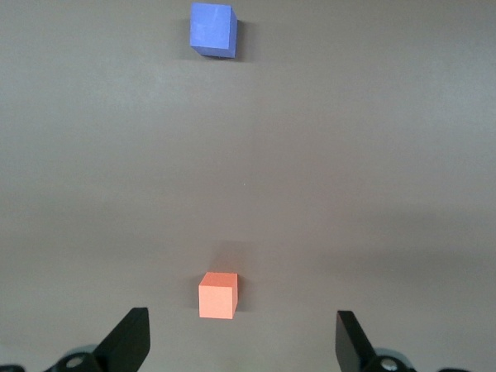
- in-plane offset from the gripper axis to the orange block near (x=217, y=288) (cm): left: 7.2 and down: 14.5
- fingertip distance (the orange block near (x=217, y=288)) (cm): 42.4
